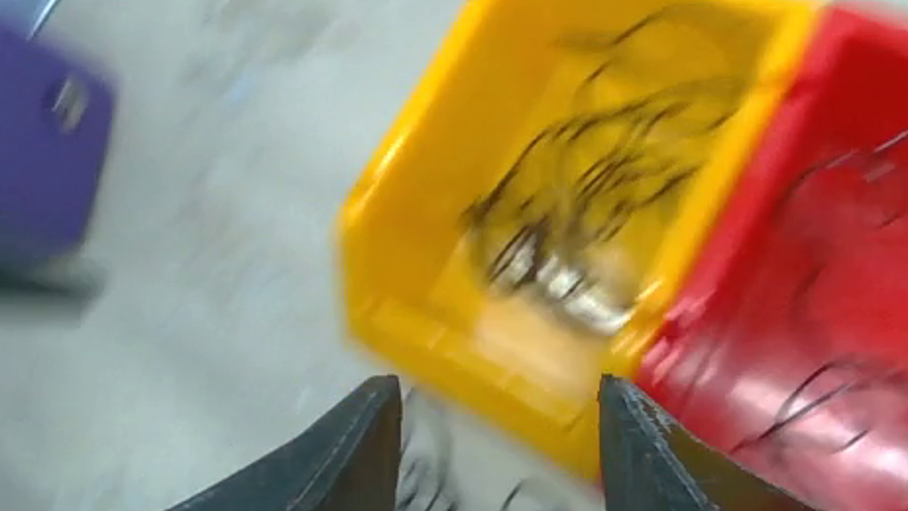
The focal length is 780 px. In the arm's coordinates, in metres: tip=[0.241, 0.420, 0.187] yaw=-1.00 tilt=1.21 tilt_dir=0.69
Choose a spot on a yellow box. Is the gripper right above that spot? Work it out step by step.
Yellow box: at (582, 24)
Where the gripper would land: (623, 474)
Offset right in the image ≈ -0.002 m
Offset up in the image ≈ 0.175 m
Image right, in the arm's axes = (cos(yaw), sin(yaw)) = (cos(-1.00), sin(-1.00)) = (0.540, -0.841)
Image up, in the arm's axes = (-sin(yaw), cos(yaw)) = (0.841, 0.540)
Move = offset right × image right + offset up × image up = -0.002 × (0.540, -0.841) + 0.175 × (0.841, 0.540) = (0.146, 0.096) m
Target = tip + move = (0.241, 0.420) + (0.146, 0.096) = (0.387, 0.516) m
Length of the move = √(0.146² + 0.096²) = 0.175 m
Lined up (within 0.02 m)? 0.175 ≥ 0.02, so no
